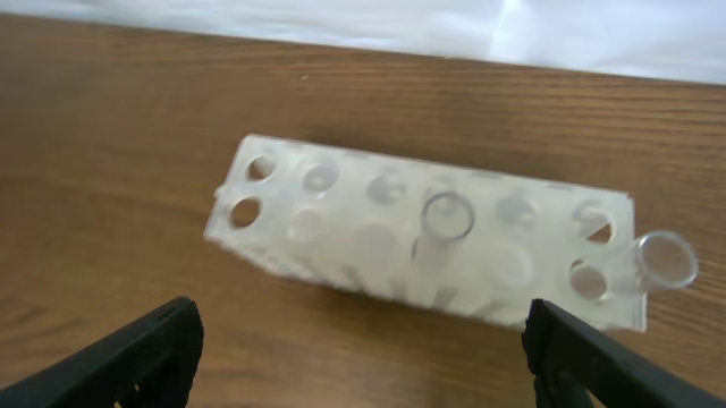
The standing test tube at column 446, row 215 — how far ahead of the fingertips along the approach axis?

Along where the gripper points, the separation between its tips and the standing test tube at column 446, row 215 is 6.7 centimeters.

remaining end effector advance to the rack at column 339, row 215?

Depth-wise, along the approach, the rack at column 339, row 215 lies in front of the fingers by 6.9 centimeters.

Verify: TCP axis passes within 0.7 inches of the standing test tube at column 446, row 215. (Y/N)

N

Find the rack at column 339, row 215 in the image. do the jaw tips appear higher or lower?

In the image, the jaw tips appear lower than the rack at column 339, row 215.

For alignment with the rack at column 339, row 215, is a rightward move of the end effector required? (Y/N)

N

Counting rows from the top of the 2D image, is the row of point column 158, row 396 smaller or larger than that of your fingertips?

The row number is larger for point column 158, row 396.

